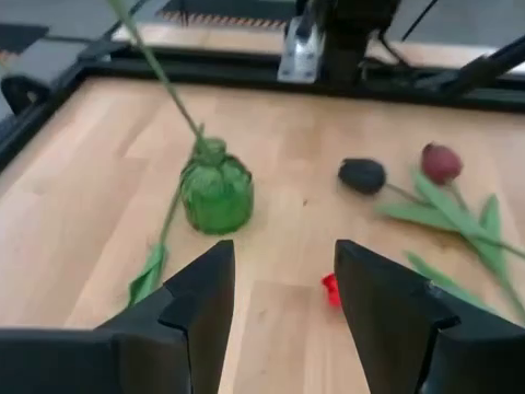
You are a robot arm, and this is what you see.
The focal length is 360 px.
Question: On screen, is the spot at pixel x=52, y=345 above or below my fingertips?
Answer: below

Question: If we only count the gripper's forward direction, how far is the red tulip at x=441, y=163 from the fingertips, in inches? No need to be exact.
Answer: 10 in

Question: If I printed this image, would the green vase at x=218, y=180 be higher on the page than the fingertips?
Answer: yes

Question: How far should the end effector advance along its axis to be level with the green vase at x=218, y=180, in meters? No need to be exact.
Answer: 0.20 m

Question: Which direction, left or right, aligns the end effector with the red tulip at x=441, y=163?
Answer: right

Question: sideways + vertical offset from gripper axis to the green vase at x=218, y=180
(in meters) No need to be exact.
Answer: left: 0.04 m, down: 0.03 m

